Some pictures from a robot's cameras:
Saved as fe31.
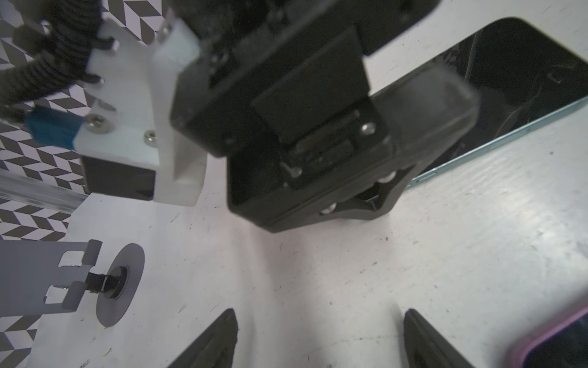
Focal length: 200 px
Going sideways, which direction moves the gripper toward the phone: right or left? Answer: right
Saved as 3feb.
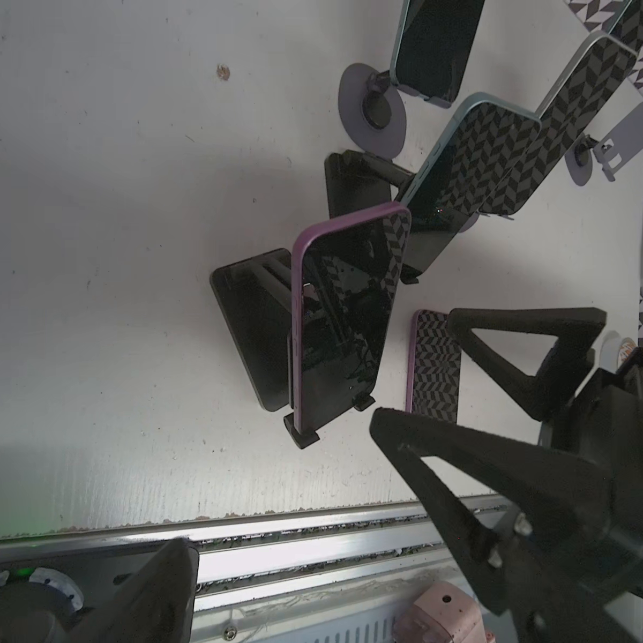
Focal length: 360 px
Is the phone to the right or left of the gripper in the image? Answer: right
